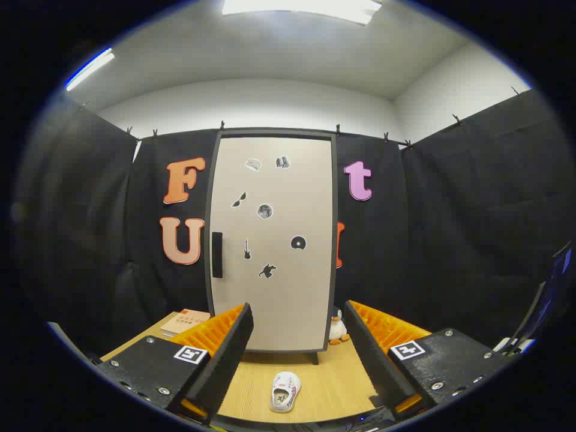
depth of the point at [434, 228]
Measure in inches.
I'd estimate 37 in.

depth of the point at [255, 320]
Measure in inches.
I'd estimate 20 in.

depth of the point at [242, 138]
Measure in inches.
I'd estimate 22 in.

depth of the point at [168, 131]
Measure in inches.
I'd estimate 48 in.

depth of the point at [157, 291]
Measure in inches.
I'd estimate 39 in.

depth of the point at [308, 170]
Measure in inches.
I'd estimate 22 in.

